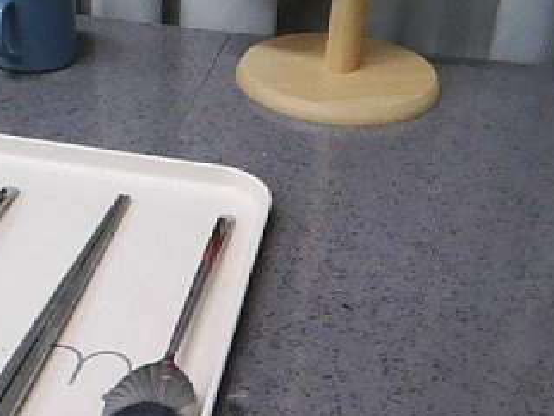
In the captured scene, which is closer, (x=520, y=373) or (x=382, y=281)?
(x=520, y=373)

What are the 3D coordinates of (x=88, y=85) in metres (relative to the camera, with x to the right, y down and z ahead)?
(-0.135, -0.088, 0.606)

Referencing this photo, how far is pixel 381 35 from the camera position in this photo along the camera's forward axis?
728 mm

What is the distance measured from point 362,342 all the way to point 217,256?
91 millimetres

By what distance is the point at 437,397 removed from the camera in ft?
1.18

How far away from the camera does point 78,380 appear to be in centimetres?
34.9

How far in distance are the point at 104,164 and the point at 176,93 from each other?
0.13 m

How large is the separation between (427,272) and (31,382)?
0.21 meters

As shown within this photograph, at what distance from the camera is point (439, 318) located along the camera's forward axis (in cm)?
40.8

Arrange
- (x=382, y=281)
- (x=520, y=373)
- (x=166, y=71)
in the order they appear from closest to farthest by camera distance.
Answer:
1. (x=520, y=373)
2. (x=382, y=281)
3. (x=166, y=71)

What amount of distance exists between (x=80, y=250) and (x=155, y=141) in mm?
131

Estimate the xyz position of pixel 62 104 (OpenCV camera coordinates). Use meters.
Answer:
(-0.146, -0.071, 0.576)

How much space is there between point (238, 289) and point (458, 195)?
0.17m

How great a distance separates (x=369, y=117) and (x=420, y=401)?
0.27 m

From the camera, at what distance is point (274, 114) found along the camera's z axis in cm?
58.9

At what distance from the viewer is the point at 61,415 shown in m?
0.33

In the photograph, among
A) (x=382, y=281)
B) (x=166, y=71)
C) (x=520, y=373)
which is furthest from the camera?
(x=166, y=71)

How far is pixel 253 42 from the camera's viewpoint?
0.70 metres

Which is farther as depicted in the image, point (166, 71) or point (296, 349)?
point (166, 71)

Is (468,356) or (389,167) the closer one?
(468,356)

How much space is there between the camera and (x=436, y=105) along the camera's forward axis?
0.62 meters

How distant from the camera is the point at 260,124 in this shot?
0.57 metres

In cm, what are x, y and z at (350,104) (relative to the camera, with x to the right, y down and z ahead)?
(4.9, -7.0, 58.7)
